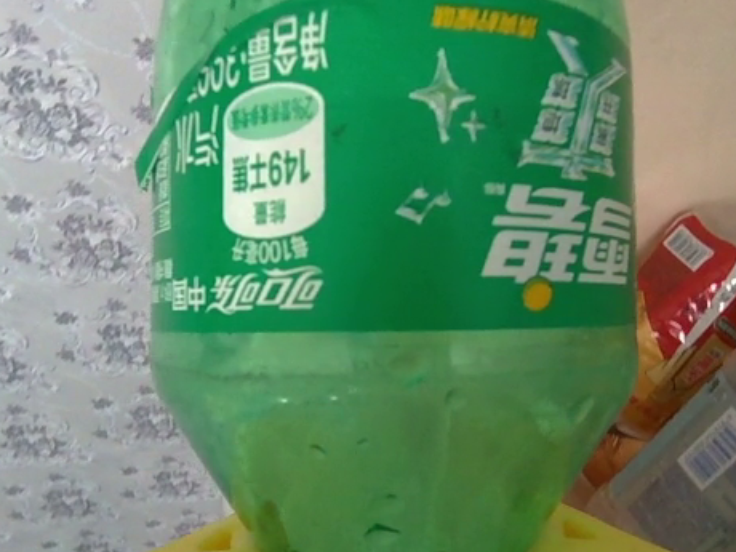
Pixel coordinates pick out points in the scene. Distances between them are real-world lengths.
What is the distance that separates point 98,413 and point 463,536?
463mm

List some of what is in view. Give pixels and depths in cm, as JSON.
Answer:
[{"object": "green bottle", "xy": [383, 274], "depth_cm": 5.7}]

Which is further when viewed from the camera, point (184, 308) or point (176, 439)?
point (176, 439)

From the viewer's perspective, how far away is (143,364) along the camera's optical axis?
1.479ft

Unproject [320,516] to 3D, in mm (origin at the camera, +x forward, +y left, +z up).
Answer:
(62, 5, -24)

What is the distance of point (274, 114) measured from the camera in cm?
5.9

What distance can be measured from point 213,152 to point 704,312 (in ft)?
0.87

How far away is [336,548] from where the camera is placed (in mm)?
62

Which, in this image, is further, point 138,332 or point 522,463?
point 138,332

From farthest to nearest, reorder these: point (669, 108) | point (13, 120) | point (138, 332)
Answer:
point (138, 332) > point (13, 120) > point (669, 108)

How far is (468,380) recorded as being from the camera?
0.189 feet

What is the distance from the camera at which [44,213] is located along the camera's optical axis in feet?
1.18

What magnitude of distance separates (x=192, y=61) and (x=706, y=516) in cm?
25.0

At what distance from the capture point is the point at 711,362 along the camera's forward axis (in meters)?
0.27

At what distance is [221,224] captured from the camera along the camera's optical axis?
0.201 ft

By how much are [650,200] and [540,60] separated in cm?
26.4

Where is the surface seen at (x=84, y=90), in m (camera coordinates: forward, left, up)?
(0.327, 0.146, 0.095)

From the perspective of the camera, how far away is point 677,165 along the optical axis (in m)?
0.28
